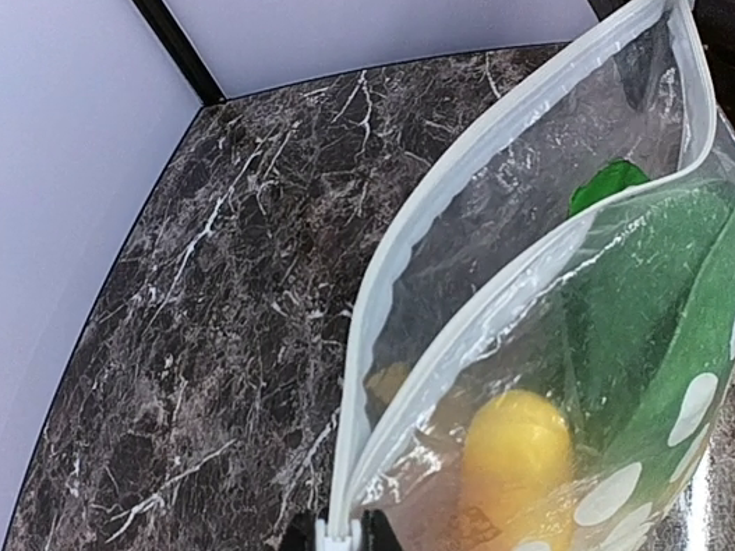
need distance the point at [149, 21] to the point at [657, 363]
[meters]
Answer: 0.822 meters
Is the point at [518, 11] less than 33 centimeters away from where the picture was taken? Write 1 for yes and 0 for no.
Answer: 0
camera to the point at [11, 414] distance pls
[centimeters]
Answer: 43.7 centimeters
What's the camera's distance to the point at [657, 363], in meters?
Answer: 0.133 meters
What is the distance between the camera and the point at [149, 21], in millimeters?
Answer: 657 millimeters
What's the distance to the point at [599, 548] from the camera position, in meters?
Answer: 0.160 meters
